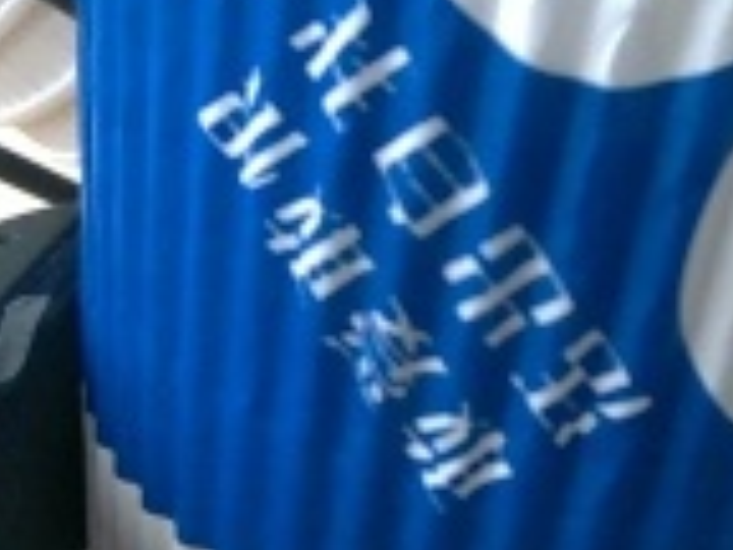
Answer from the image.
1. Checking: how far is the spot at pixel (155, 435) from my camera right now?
roughly 6.8 centimetres
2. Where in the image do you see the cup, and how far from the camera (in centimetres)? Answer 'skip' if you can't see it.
(567, 190), 5.2 centimetres
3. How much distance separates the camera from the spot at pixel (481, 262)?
roughly 5.4 centimetres
